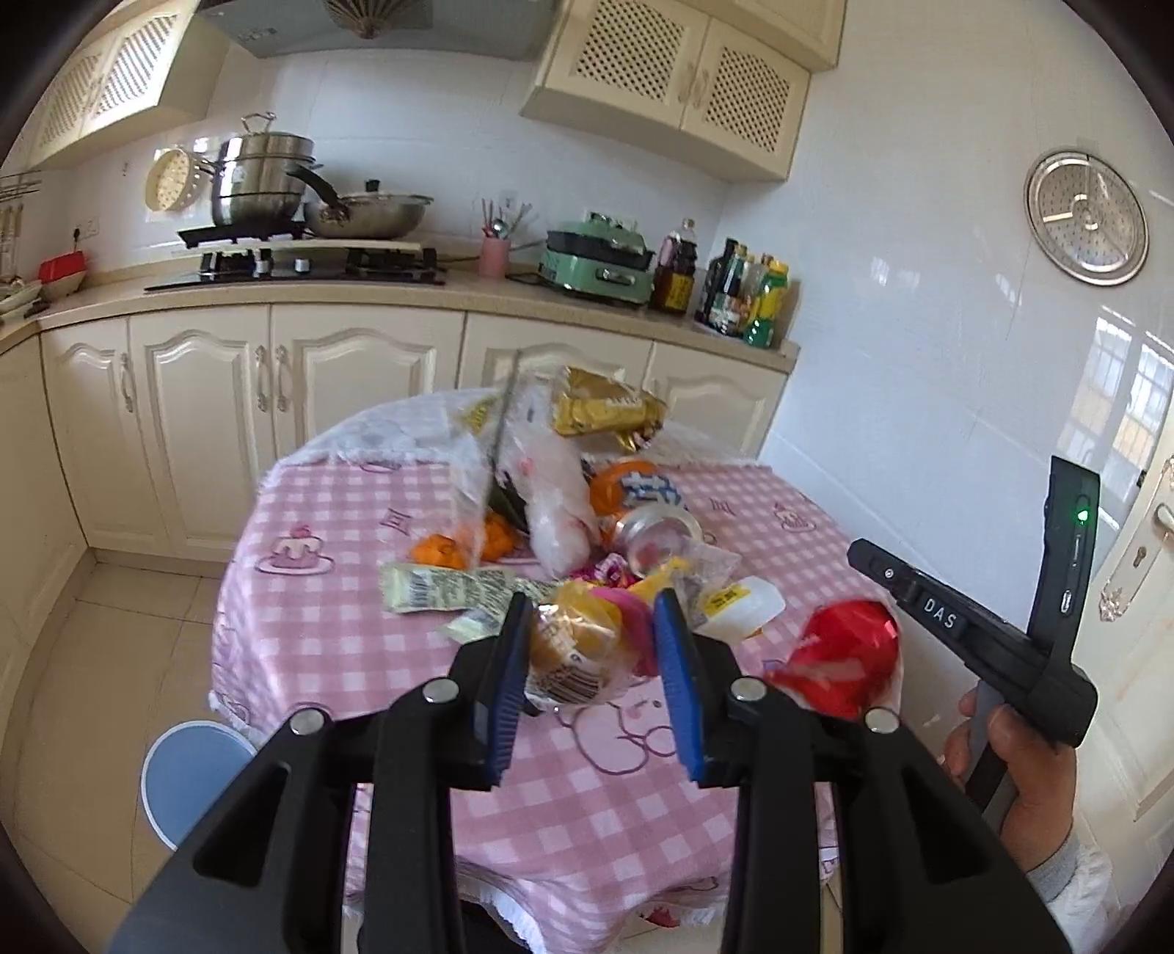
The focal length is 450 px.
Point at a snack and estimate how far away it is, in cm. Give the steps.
Position in the image: (588, 402)
Edge pixels: (552, 396), (659, 428)
Size in the image = √((659 − 552)² + (428 − 396)²) = 112 px
Physical size ≈ 11.6 cm
Distance from the camera = focal length × physical size / size in the image = 450 × 11.6 / 112 = 46.6 cm
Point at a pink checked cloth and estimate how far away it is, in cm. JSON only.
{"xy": [596, 829], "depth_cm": 15.7}
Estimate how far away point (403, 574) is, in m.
0.259
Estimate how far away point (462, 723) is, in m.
0.072
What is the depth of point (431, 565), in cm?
27.1
